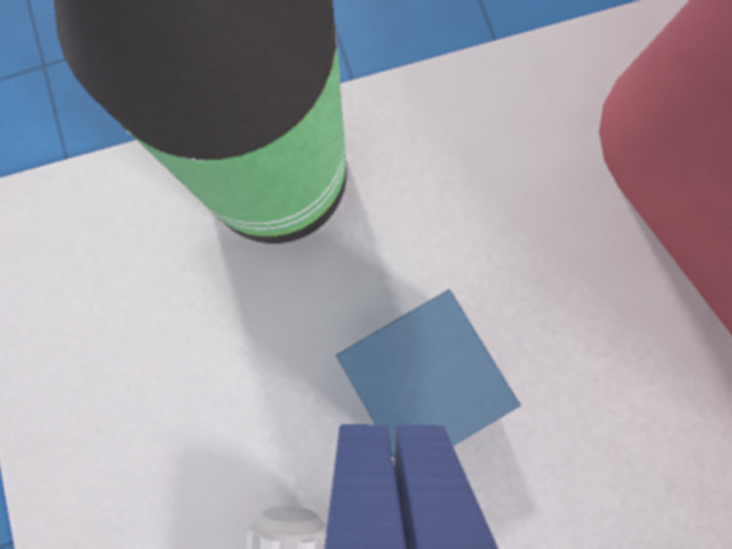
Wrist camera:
Given the cube located at (x=429, y=372) and the bottle located at (x=223, y=101), the farther one from the lens is the cube.
Given the spot at (x=99, y=162) and the spot at (x=667, y=37), the farther one from the lens is the spot at (x=99, y=162).
distance from the bottle located at (x=223, y=101) to the cube located at (x=429, y=372) is roughly 10.0 centimeters
